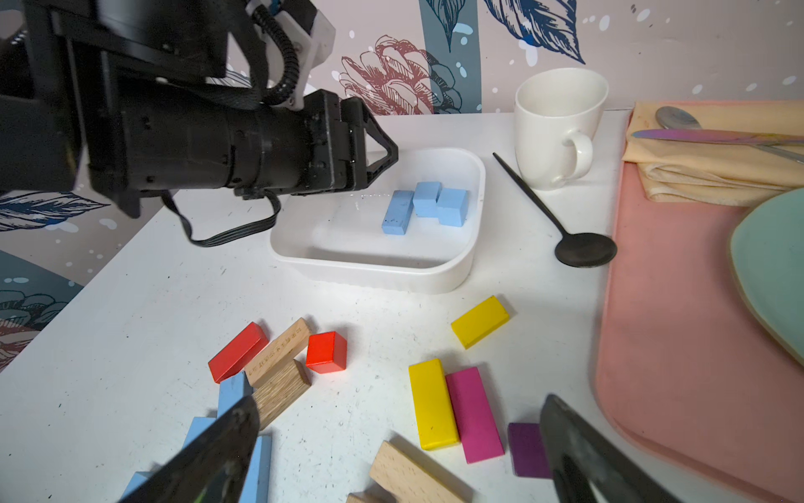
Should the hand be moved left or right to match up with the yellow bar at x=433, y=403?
Right
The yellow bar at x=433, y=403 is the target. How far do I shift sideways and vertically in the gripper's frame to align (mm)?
Right 25 mm; down 114 mm
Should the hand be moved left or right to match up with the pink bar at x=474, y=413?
Right
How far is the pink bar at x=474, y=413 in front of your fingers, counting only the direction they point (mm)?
83 mm
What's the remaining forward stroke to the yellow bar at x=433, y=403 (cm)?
8.7 cm
